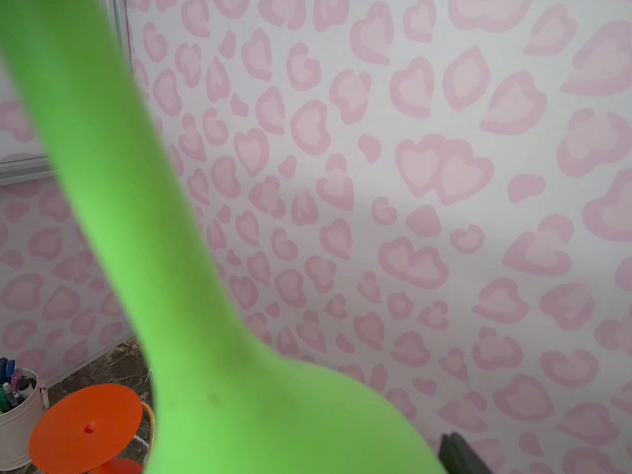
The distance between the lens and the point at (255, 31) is 0.53 m.
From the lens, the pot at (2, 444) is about 0.50 m away.
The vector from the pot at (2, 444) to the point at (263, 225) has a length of 0.51 m.
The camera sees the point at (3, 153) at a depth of 0.56 m.
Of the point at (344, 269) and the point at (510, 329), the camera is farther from the point at (344, 269).
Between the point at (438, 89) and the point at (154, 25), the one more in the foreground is the point at (438, 89).
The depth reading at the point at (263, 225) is 0.63 m.
